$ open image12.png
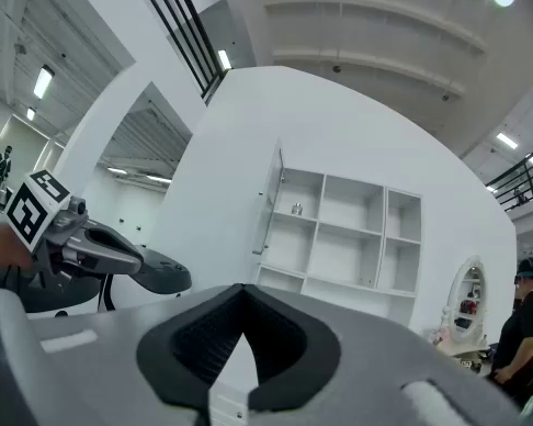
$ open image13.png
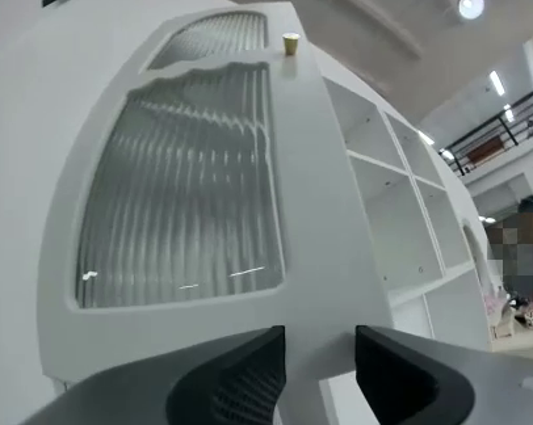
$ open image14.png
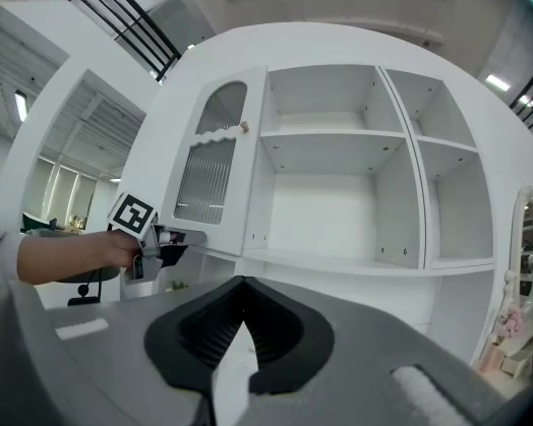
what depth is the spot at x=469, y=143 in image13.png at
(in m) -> 2.73 m.
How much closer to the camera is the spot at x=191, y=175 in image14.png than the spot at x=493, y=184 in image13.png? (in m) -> 1.70 m.
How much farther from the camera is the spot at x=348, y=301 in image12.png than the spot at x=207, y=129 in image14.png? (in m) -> 0.57 m.
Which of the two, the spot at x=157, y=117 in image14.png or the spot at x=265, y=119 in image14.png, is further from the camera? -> The spot at x=157, y=117 in image14.png.
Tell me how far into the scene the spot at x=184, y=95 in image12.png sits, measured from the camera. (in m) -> 1.33 m.
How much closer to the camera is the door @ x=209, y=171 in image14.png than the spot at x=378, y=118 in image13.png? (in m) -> 0.18 m.
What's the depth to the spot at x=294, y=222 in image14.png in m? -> 0.55 m.
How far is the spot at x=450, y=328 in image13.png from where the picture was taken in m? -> 0.45 m.
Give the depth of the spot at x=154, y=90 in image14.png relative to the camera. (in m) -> 1.10 m.
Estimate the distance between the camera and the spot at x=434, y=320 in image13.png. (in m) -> 0.52 m.
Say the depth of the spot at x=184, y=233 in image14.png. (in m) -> 0.27 m.
